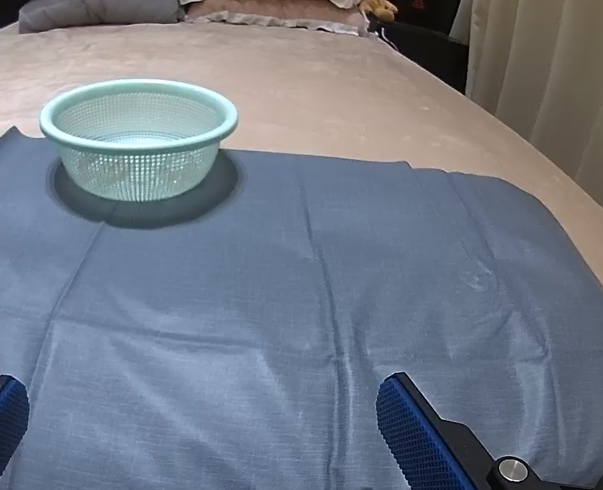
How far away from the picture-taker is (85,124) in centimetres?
46.2

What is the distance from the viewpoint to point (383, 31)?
1.614 meters

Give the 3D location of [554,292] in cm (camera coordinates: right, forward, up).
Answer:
(27.2, 40.3, -4.6)

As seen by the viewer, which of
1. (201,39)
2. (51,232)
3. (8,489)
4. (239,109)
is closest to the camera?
(8,489)

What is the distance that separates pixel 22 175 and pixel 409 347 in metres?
0.435

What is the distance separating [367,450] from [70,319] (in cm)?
22.9

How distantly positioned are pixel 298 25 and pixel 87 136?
1.223 m

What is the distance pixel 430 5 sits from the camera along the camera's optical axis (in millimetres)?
1827

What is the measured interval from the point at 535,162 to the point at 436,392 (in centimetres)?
61.5

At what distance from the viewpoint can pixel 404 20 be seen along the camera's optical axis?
1.851 metres

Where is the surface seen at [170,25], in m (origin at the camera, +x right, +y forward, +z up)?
(-0.406, 1.291, 0.750)

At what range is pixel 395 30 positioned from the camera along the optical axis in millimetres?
1674

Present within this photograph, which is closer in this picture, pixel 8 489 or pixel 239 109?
pixel 8 489

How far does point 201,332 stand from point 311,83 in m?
0.661

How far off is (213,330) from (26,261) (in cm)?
17.5

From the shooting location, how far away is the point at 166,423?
0.803 feet

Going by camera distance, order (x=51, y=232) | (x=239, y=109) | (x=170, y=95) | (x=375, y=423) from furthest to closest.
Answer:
1. (x=239, y=109)
2. (x=170, y=95)
3. (x=51, y=232)
4. (x=375, y=423)

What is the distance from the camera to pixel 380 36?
157.9cm

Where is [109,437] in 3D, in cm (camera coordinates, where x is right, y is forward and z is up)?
(-11.3, 22.9, -11.9)

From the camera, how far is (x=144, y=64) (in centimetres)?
82.5

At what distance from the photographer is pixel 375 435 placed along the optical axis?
0.267 meters

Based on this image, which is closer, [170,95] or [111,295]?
[111,295]

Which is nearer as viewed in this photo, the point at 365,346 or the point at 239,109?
the point at 365,346
